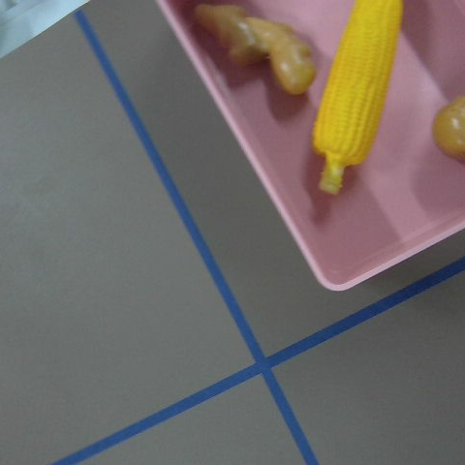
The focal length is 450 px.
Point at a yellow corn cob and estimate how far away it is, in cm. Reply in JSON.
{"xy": [356, 84], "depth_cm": 35.8}
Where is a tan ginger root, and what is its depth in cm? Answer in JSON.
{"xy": [252, 39], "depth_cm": 39.5}
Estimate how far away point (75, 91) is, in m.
0.45
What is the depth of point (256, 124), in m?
0.41
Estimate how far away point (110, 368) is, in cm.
42.0
